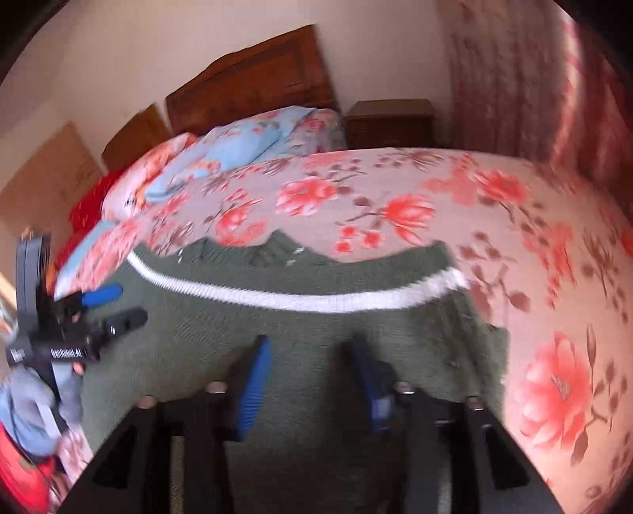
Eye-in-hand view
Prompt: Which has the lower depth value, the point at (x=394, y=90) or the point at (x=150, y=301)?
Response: the point at (x=150, y=301)

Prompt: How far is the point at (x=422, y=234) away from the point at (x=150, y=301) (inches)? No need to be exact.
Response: 10 in

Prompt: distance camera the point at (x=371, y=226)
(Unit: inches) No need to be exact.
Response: 8 in

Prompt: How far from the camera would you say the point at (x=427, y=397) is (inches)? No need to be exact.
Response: 3 in

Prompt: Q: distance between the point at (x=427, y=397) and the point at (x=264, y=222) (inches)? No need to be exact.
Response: 9 in

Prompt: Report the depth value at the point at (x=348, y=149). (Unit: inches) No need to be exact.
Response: 50 in

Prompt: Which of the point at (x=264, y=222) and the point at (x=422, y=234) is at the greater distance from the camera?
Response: the point at (x=264, y=222)

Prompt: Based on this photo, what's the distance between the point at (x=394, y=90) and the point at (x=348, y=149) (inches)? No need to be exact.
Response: 20 in

